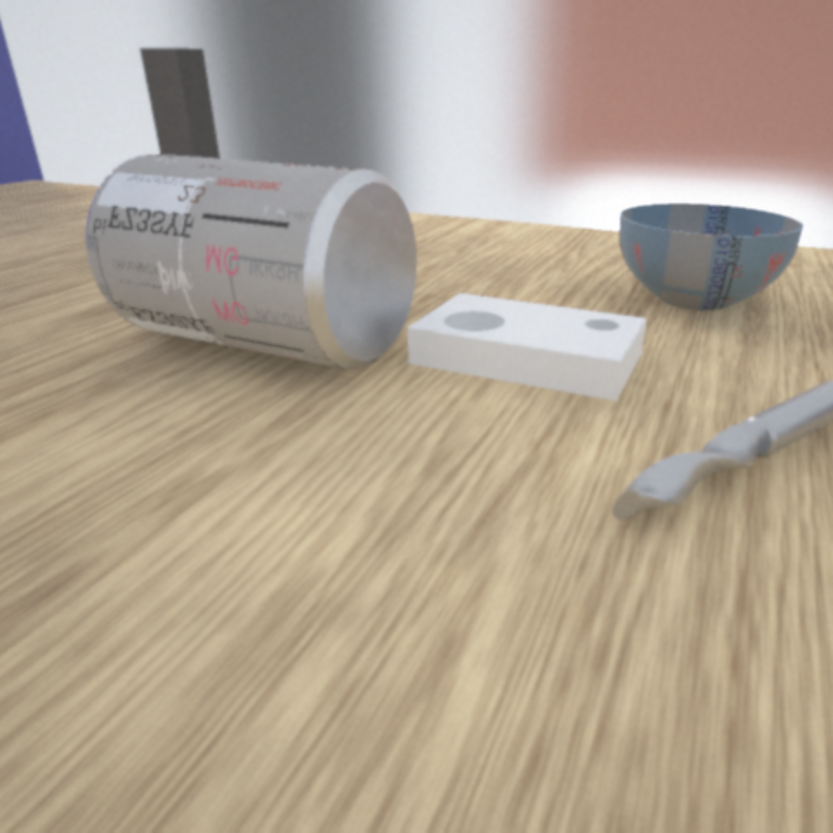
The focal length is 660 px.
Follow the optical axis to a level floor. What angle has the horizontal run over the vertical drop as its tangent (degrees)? approximately 63 degrees
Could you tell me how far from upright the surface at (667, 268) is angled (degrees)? approximately 21 degrees
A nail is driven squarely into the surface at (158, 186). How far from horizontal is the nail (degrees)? approximately 53 degrees
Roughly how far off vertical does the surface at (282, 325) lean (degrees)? approximately 19 degrees
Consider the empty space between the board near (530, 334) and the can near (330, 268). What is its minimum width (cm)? approximately 1 cm
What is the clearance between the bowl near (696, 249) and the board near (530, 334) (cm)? approximately 5 cm
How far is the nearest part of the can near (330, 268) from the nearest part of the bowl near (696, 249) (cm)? approximately 11 cm
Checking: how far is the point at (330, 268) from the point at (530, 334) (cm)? approximately 8 cm
